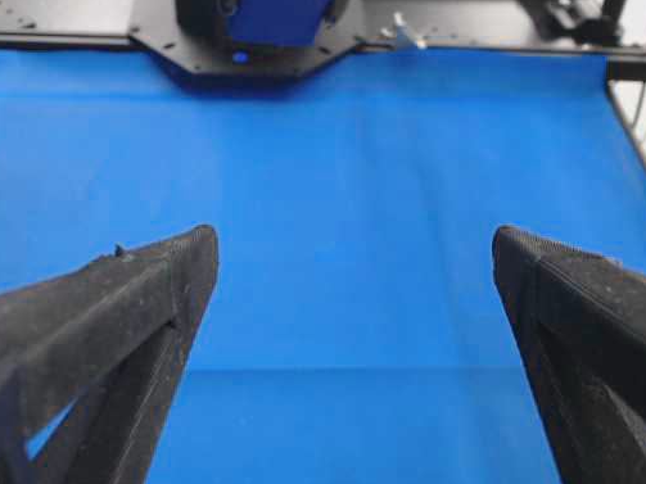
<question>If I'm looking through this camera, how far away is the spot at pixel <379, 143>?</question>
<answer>64.1 centimeters</answer>
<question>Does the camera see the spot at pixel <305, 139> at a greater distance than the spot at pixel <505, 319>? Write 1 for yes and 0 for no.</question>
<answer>1</answer>
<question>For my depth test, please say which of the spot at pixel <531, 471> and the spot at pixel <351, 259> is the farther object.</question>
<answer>the spot at pixel <351, 259></answer>
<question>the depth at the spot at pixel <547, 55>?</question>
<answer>69.9 centimeters</answer>
